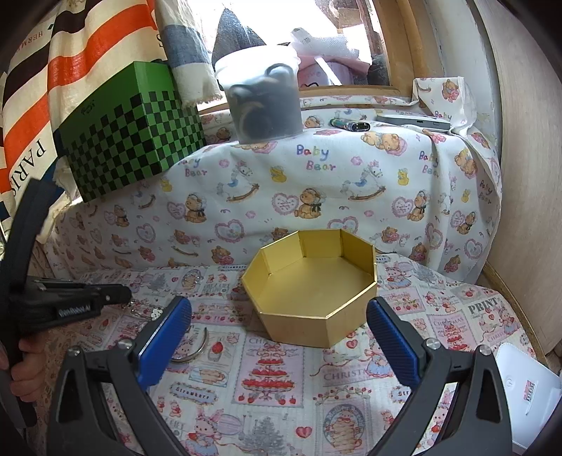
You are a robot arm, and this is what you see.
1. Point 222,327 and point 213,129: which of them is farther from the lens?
Point 213,129.
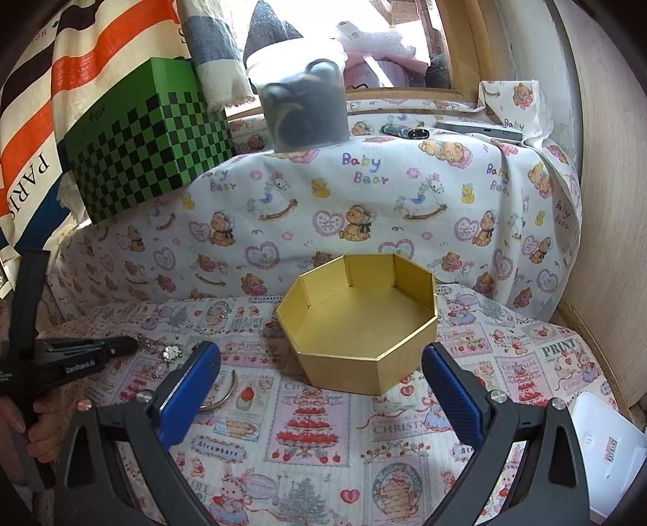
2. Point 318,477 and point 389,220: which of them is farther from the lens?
Point 389,220.
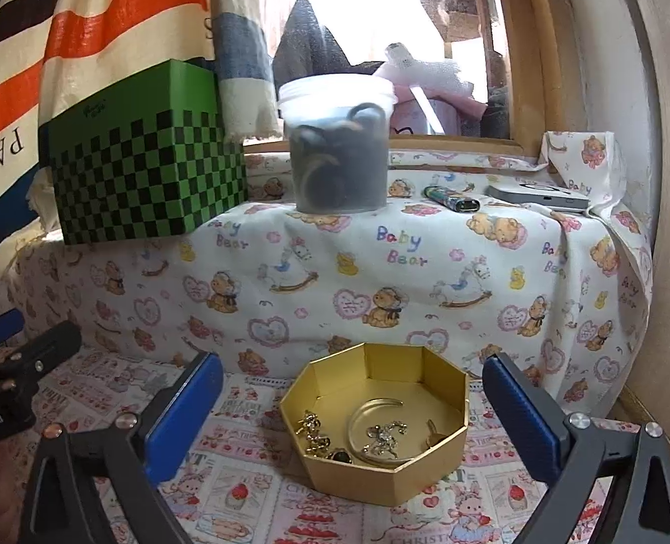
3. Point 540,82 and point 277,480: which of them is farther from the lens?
Point 540,82.
